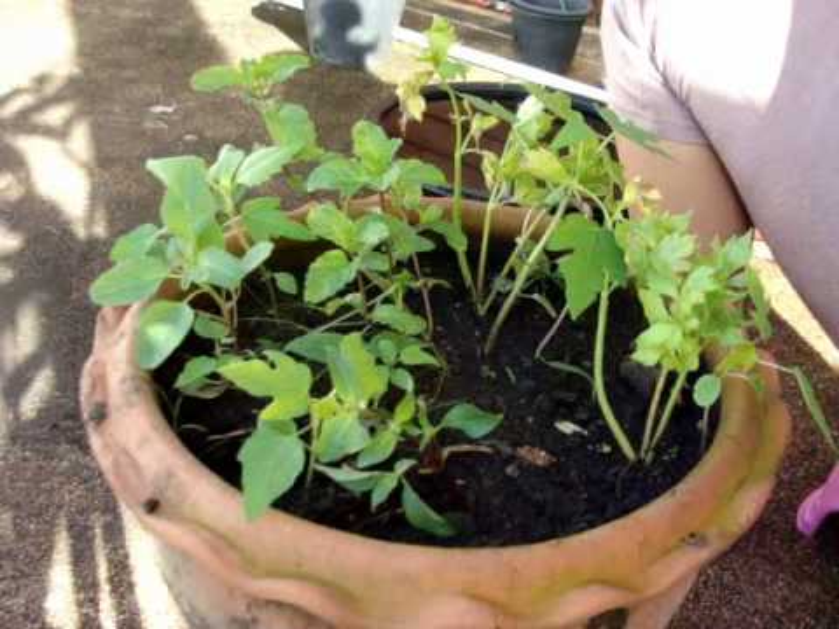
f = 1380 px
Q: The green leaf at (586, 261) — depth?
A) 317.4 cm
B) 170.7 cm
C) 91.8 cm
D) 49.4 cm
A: C
